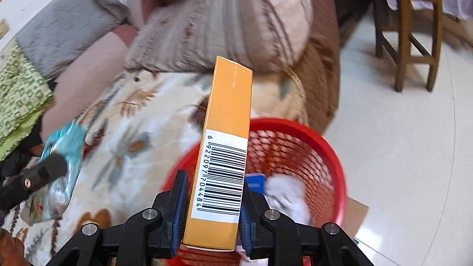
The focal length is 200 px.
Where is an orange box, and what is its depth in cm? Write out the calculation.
Position in the image: (226, 146)
Edges: (199, 151), (246, 158)
Apparent size = sqrt((246 - 199)^2 + (158 - 151)^2) = 48 px
Physical size: about 2.4 cm
Depth = focal length * physical size / apparent size = 200 * 2.4 / 48 = 10.0 cm
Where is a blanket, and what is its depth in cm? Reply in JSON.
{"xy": [132, 140], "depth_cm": 37.9}
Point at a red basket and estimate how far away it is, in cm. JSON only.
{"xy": [326, 146], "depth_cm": 18.0}
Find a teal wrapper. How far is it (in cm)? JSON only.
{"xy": [65, 153], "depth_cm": 13.3}
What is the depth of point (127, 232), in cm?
6.4
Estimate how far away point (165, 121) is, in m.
0.367
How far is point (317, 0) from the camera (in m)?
0.338
